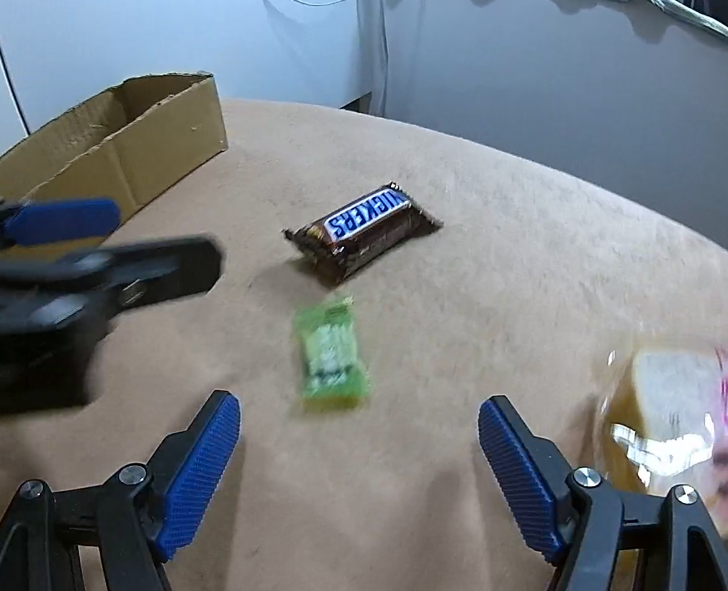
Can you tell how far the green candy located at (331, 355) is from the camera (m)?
From the lens, the green candy located at (331, 355) is about 0.150 m away.
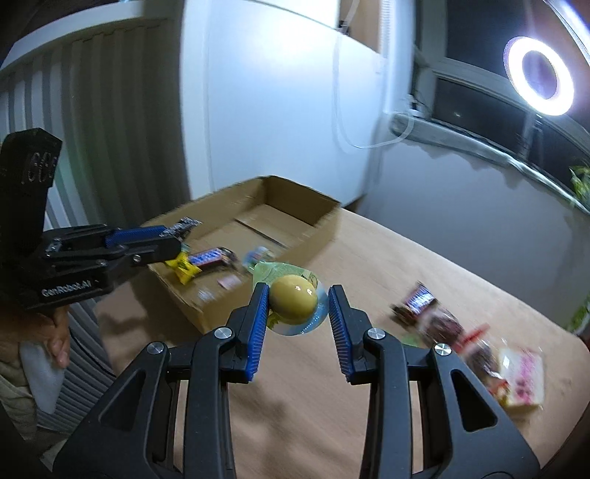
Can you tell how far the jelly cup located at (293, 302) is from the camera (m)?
From the lens, the jelly cup located at (293, 302) is about 0.108 m away.
